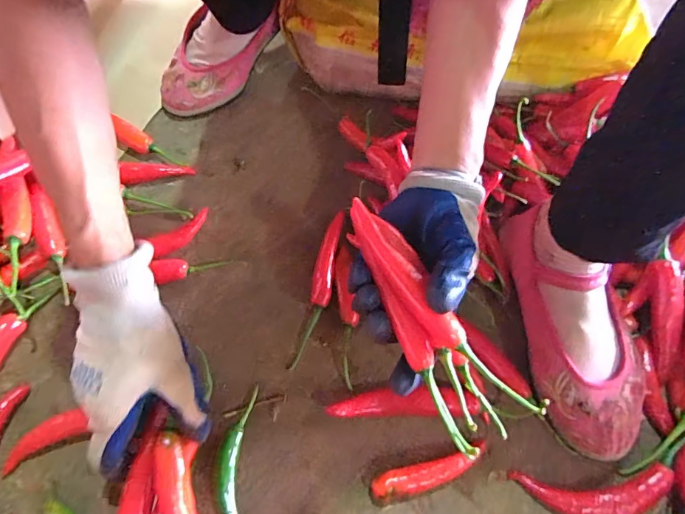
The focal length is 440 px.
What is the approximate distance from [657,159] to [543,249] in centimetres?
11.0

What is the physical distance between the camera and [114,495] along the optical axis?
33.7 centimetres

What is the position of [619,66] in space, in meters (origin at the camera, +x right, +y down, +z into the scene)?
(0.301, -0.206, 0.476)

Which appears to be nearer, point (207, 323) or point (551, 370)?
point (551, 370)

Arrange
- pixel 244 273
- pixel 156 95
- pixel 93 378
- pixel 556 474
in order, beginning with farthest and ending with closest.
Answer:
1. pixel 156 95
2. pixel 244 273
3. pixel 556 474
4. pixel 93 378

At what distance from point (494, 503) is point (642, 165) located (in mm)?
276

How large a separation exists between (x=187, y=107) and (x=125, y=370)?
1.174 feet

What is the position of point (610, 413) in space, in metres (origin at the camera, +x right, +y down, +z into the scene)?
(0.211, 0.124, 0.347)

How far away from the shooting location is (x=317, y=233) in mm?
461

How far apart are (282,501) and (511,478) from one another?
18.4cm

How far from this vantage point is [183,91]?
0.524m

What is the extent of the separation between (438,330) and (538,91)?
38.0 centimetres

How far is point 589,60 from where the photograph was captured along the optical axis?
1.580 ft

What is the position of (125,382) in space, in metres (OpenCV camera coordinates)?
(-0.141, 0.082, 0.284)

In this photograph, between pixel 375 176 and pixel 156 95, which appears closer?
pixel 375 176

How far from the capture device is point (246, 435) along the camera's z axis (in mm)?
363

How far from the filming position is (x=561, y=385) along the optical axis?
1.177ft

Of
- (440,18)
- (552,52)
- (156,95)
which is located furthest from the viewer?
(156,95)

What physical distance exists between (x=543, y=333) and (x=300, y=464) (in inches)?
9.16

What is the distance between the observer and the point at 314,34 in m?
0.499

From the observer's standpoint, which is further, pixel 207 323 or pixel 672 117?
pixel 207 323

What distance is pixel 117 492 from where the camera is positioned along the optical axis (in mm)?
337

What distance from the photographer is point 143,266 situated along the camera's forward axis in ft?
0.960
